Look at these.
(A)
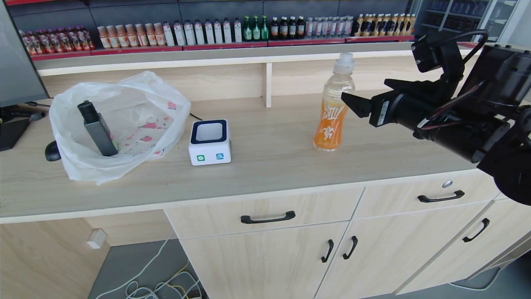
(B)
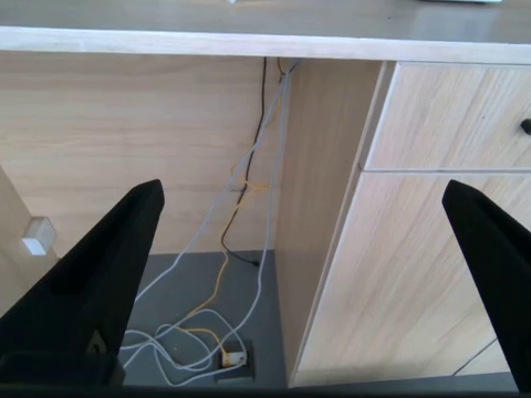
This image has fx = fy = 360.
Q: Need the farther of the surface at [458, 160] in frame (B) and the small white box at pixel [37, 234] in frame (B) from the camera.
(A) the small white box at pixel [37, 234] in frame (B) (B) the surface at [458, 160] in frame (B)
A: A
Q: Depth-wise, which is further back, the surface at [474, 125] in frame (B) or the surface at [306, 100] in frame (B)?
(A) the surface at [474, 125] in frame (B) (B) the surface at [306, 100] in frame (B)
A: B
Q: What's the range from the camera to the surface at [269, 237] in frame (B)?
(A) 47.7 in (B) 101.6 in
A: A
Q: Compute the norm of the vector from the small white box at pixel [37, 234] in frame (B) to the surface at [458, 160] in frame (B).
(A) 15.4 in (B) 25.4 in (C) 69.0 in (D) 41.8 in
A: D
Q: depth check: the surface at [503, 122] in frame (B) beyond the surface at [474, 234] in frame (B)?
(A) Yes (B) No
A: A
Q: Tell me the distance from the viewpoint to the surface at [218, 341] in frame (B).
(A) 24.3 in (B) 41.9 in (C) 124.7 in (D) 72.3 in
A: B
